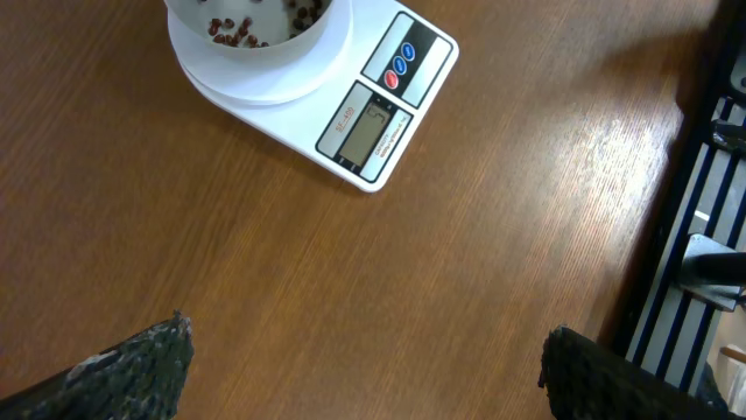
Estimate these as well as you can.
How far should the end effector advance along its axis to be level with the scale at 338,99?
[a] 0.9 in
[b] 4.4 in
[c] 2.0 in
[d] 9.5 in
[d] 9.5 in

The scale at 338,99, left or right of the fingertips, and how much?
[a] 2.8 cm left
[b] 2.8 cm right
[a] 2.8 cm left

